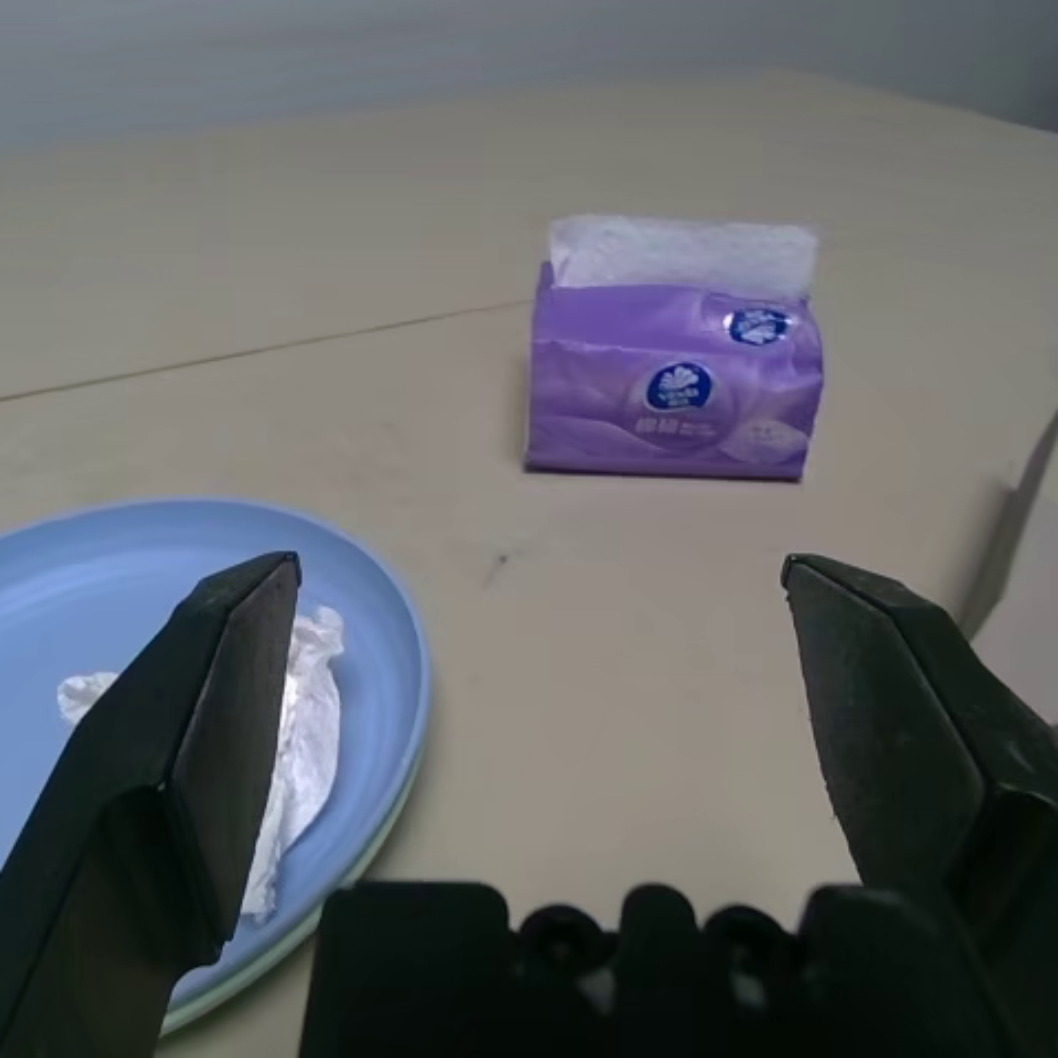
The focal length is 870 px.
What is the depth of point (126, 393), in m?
0.444
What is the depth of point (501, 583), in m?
0.318
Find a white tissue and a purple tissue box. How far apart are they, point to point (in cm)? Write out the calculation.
White tissue: pixel (596, 252), depth ~ 36.2 cm
Purple tissue box: pixel (653, 380), depth ~ 33.8 cm
Difference in the image plane ~ 6.1 cm
Depth difference = 36.2 - 33.8 = 2.4 cm
Distance = sqrt(difference in the image plane**2 + depth difference**2) = sqrt(6.1**2 + 2.4**2) = 6.6 cm
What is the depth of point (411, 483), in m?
0.370
